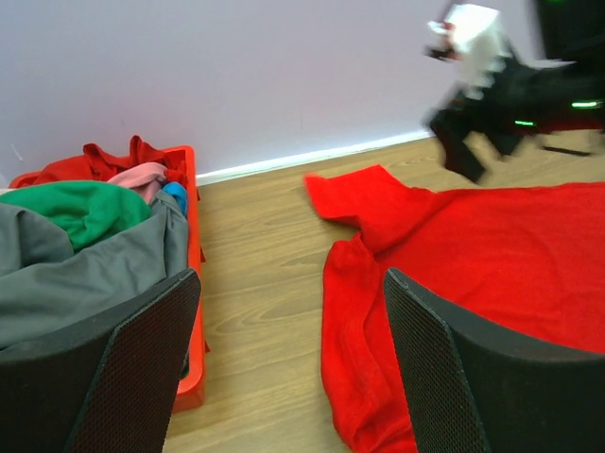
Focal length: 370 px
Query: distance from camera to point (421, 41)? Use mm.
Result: About 642 mm from the camera.
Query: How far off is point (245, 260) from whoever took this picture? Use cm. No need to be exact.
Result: Close to 55 cm.
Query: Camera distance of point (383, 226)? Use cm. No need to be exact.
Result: It's roughly 56 cm from the lens.
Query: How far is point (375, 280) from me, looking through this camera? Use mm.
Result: The camera is 482 mm from point (375, 280).
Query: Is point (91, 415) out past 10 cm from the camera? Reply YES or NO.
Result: NO
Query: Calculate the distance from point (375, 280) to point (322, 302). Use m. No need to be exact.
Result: My estimate is 0.07 m.
